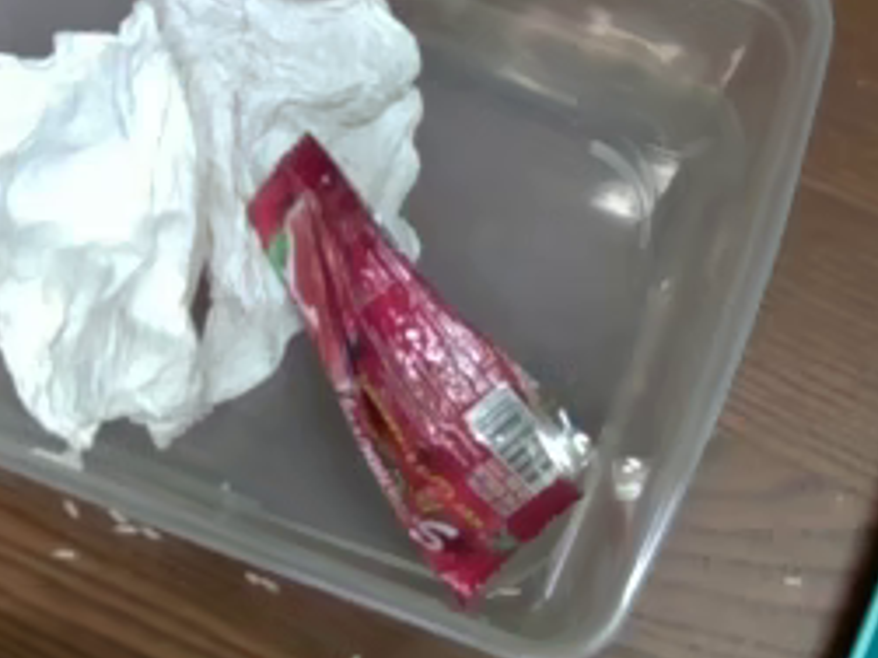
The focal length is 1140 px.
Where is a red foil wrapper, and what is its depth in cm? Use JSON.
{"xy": [477, 453], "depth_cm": 34.4}
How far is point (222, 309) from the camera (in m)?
0.34
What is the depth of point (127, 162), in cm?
34.9
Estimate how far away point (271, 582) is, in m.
0.36
